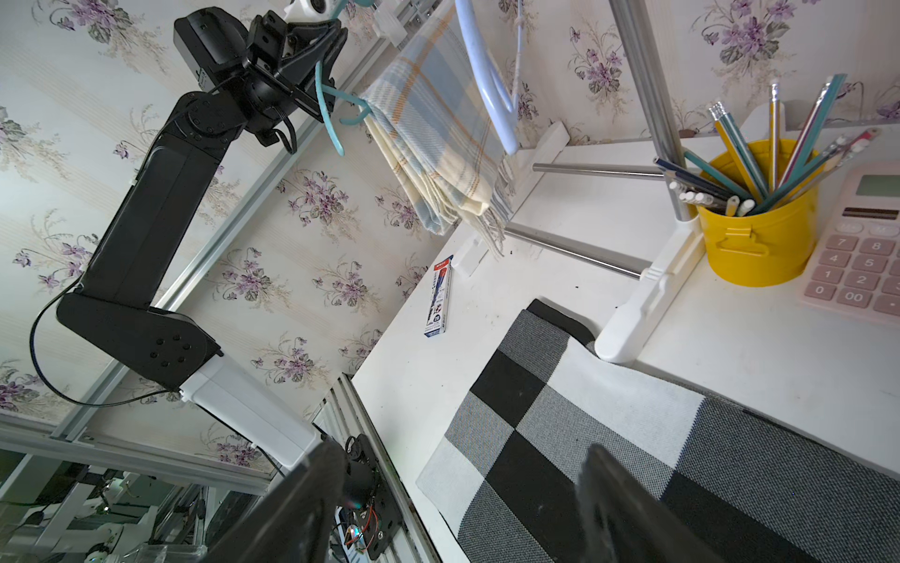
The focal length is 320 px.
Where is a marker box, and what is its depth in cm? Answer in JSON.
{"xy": [436, 327], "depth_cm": 65.1}
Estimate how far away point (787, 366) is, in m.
0.306
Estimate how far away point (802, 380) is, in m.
0.295
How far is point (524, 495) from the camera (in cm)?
38.5
